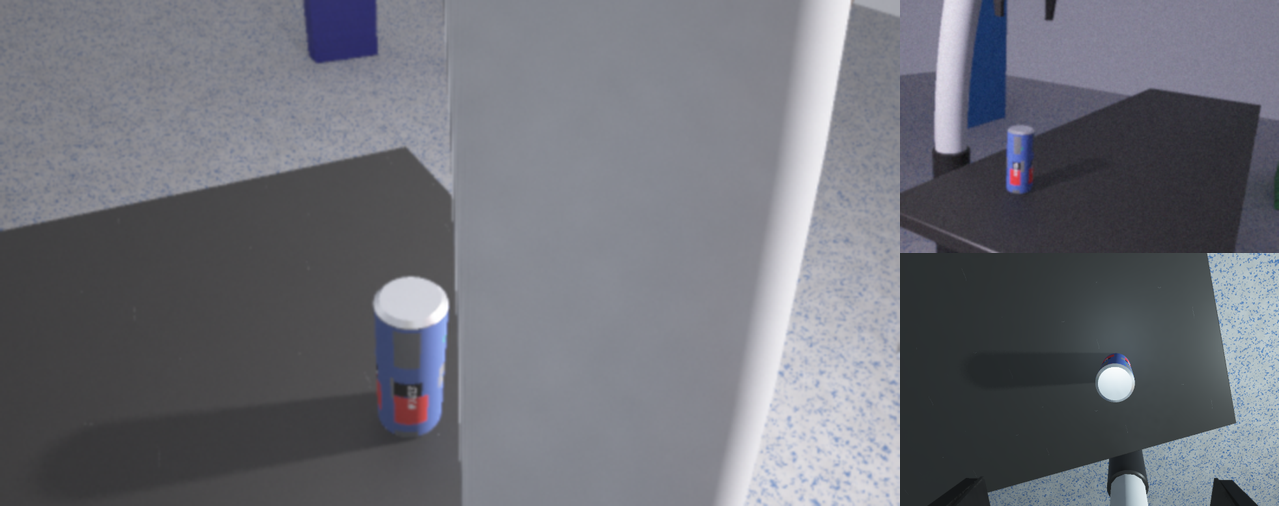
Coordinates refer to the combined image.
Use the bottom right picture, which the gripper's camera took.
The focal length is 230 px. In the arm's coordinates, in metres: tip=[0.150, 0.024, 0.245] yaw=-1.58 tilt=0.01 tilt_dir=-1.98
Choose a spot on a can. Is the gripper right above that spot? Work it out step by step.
Can: pixel (1115, 378)
Where the gripper would land: (1112, 385)
Gap right in the picture ≈ 0.004 m
Gap up in the picture ≈ 0.009 m
Picture right, in the arm's axes = (cos(yaw), sin(yaw)) = (cos(-1.58), sin(-1.58)) = (-0.009, -1.000)
Picture up, in the arm's axes = (-sin(yaw), cos(yaw)) = (1.000, -0.009)
Move = gap right × picture right + gap up × picture up = 0.004 × (-0.009, -1.000) + 0.009 × (1.000, -0.009) = (0.009, -0.004) m
New position = tip + move = (0.150, 0.024) + (0.009, -0.004) = (0.159, 0.020) m
Distance to move = √(0.009² + (-0.004)²) = 0.010 m
Lined up (within 0.02 m)? 0.010 < 0.02, so yes
